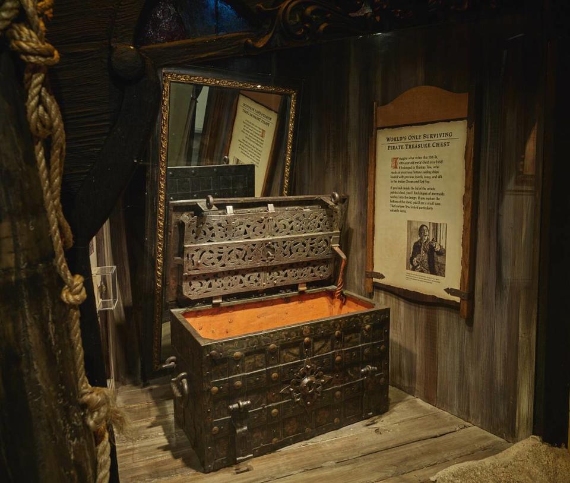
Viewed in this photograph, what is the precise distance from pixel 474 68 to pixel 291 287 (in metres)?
1.25

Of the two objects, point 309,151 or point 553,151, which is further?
point 309,151

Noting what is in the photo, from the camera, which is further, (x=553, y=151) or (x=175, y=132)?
(x=175, y=132)

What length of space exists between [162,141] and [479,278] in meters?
1.51

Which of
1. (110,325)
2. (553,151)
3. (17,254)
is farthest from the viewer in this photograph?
(110,325)

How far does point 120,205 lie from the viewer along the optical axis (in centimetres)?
250

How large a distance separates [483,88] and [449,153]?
0.28 m

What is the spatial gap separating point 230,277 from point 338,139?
3.09 feet

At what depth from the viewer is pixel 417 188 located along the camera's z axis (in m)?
2.25

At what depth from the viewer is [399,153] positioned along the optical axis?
7.61 feet

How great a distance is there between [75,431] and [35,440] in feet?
0.22

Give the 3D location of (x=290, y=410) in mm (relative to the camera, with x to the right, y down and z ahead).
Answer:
(20, 671, 2020)

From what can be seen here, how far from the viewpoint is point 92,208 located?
0.90m

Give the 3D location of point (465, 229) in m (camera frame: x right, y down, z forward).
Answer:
(0.73, -0.05, 2.05)

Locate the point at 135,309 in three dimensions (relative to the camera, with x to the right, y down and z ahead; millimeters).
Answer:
(-762, 348, 2600)

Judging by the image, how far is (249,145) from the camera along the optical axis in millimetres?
2586

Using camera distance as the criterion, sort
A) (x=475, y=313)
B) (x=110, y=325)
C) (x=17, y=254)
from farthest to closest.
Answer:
1. (x=110, y=325)
2. (x=475, y=313)
3. (x=17, y=254)

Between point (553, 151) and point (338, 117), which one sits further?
point (338, 117)

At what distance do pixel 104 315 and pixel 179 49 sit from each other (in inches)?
64.5

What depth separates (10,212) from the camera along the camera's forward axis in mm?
723

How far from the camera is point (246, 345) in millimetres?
1909

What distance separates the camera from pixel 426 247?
2.23m

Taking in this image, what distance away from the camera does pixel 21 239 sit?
0.73 m
